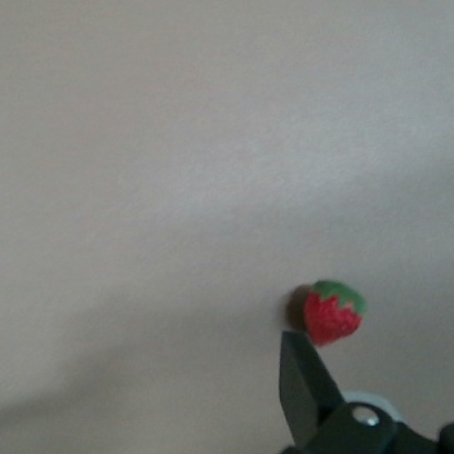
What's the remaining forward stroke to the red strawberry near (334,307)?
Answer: 9.0 cm from the fingertips.
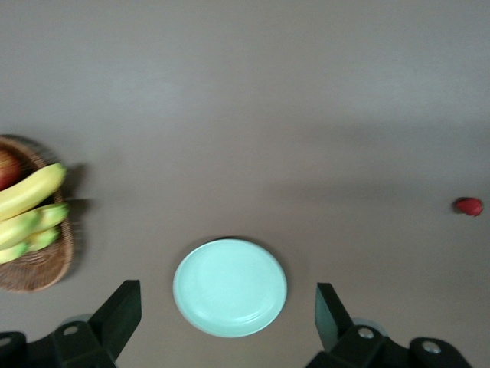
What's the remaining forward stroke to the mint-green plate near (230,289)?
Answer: 37.4 cm from the fingertips.
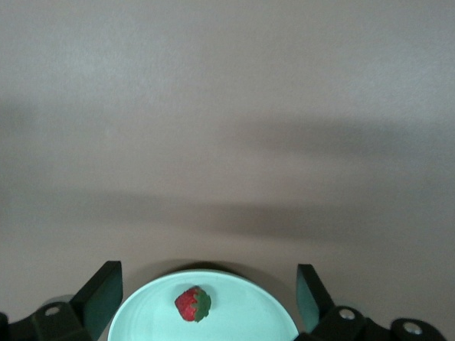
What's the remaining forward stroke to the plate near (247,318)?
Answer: 13.8 cm from the fingertips.
